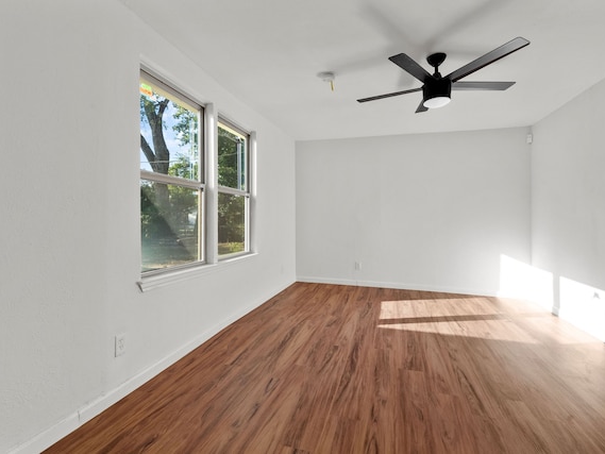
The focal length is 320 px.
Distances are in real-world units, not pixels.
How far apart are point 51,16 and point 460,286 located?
5.33 metres

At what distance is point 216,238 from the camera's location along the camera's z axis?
3048mm

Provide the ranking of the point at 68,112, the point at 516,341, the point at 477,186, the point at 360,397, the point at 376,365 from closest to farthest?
the point at 68,112 → the point at 360,397 → the point at 376,365 → the point at 516,341 → the point at 477,186

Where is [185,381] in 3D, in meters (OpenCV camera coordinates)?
(-0.81, 1.06, 2.16)

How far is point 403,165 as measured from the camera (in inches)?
201

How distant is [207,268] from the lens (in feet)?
9.35

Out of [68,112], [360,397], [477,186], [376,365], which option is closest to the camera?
[68,112]

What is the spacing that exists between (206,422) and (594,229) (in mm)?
3829

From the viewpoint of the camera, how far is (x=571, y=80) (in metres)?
3.06

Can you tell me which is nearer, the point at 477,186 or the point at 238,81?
the point at 238,81

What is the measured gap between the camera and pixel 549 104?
3.72m

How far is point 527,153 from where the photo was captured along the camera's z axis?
15.2 feet

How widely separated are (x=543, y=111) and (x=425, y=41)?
102 inches

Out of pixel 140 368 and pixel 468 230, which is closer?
pixel 140 368

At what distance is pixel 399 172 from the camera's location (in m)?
5.14

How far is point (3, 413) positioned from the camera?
132 cm

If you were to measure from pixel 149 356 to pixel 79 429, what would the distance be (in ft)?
1.87

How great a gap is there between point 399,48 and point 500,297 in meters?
3.90

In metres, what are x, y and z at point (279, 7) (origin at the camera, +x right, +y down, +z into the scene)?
(-0.15, -1.38, 1.98)

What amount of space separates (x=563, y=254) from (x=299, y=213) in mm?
3638

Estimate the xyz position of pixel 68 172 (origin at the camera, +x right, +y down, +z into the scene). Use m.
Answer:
(-1.21, -0.28, 1.60)

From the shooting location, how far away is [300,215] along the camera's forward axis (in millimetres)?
5582

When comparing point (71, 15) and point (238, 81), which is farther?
point (238, 81)
